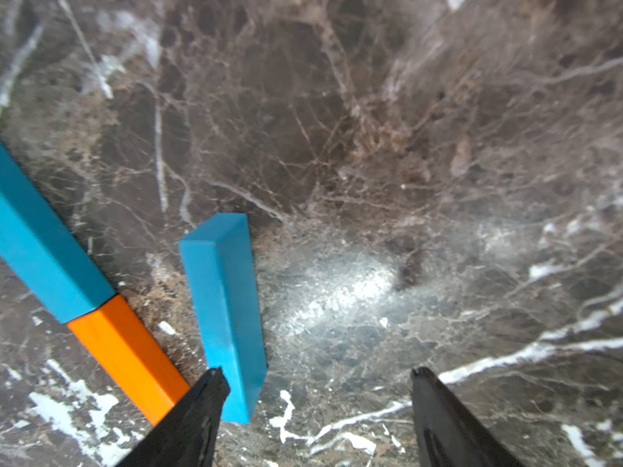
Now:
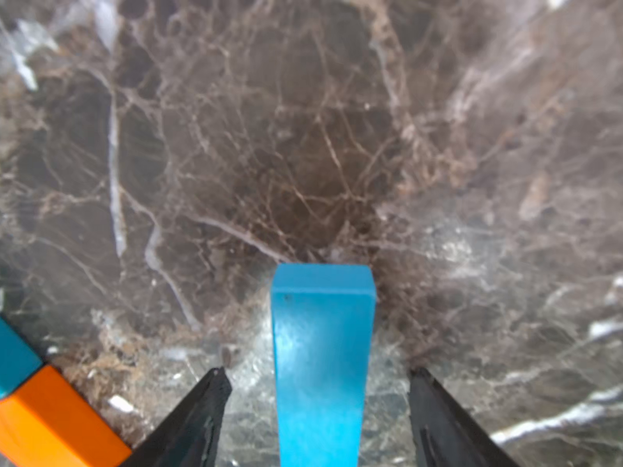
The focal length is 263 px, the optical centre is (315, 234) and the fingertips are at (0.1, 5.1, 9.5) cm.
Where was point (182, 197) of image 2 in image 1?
[203, 167]
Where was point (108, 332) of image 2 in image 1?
[157, 270]
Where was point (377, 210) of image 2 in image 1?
[338, 172]
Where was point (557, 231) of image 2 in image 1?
[485, 184]
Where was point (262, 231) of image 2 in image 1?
[258, 191]
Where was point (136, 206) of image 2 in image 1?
[173, 175]
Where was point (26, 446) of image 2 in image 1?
[107, 349]
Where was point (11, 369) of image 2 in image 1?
[97, 292]
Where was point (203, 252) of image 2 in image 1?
[218, 208]
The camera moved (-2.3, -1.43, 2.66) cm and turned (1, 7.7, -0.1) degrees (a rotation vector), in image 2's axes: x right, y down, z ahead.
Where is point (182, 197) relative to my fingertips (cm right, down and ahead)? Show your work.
In image 1: (203, 167)
Lens distortion: small, but non-square pixels can throw off triangulation
Depth by eye ≈ 7.8 cm
Right of the camera = (x - centre x) * depth / focal length = (182 - 315) * 7.8 / 263 = -3.9 cm
Down from the camera = (y - centre y) * depth / focal length = (197 - 234) * 7.8 / 263 = -1.1 cm
From the fingertips = (right, down, depth) - fingertips = (-3.9, -1.1, 7.8) - (0.1, 5.1, 9.5) = (-4.0, -6.2, -1.7) cm
If I closed now, would that point be between the fingertips? no
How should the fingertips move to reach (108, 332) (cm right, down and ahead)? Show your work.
In image 1: (157, 270)
Lens distortion: small, but non-square pixels can throw off triangulation
Depth by eye ≈ 9.8 cm
Right of the camera ≈ -7.7 cm
Down from the camera ≈ 3.4 cm
From the fingertips = (right, down, depth) - fingertips = (-7.7, 3.4, 9.8) - (0.1, 5.1, 9.5) = (-7.8, -1.7, 0.3) cm
If I closed now, would that point be between the fingertips? no
